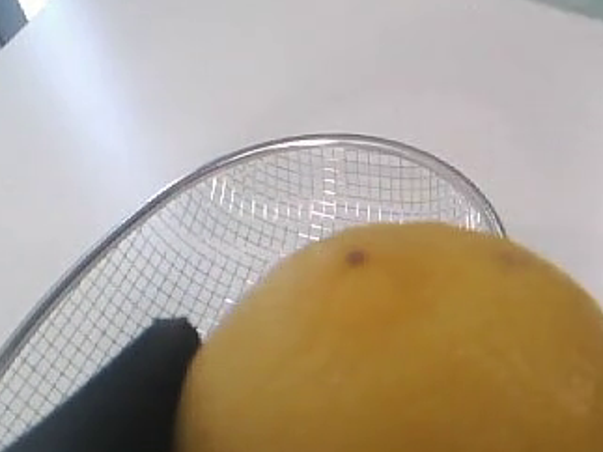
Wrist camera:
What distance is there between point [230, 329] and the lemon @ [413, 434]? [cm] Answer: 2.6 cm.
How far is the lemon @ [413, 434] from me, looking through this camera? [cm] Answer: 8.5 cm.
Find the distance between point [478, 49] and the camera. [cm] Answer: 58.2 cm.
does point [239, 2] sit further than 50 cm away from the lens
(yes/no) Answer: Yes.
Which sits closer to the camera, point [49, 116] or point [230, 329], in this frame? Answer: Point [230, 329].
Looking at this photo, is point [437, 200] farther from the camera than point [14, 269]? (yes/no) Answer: No.
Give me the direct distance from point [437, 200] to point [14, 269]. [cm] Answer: 25.2 cm.
